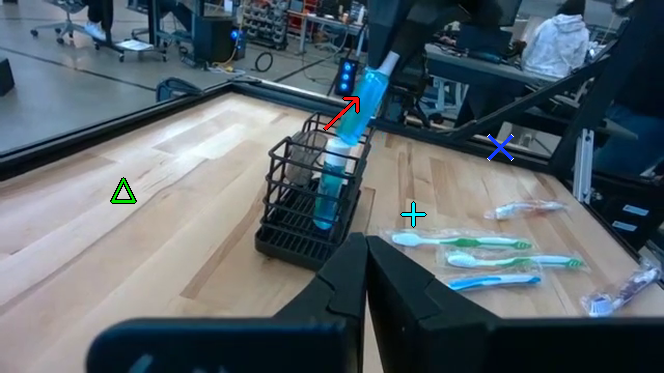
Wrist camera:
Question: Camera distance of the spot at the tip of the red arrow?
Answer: Around 31.0 cm.

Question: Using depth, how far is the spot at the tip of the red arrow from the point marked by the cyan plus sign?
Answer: Around 21.2 cm.

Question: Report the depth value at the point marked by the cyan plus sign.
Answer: Around 46.2 cm.

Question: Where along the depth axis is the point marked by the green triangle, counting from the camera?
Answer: Around 38.5 cm.

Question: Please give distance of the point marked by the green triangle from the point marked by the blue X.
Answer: Around 73.7 cm.

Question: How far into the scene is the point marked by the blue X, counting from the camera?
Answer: Around 76.7 cm.

